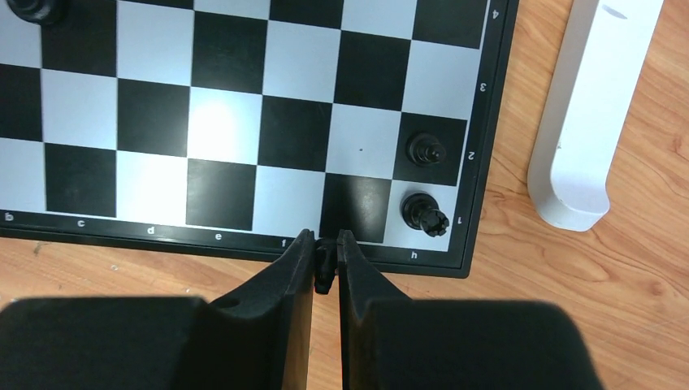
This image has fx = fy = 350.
How far is pixel (544, 58) from me, looking through this camera? I need it in inches.
about 6.9 in
what is distance of pixel (388, 188) to the camera
I need it in inches.
about 6.6 in
Pixel (262, 15) from pixel (470, 54), distance? I need it in inches.
about 3.7 in
Estimate, in the real 3D scene, the distance from pixel (388, 188) to pixel (544, 58). I need it in inches.
about 4.1 in
Range to pixel (470, 54)? I need it in inches.
about 6.2 in
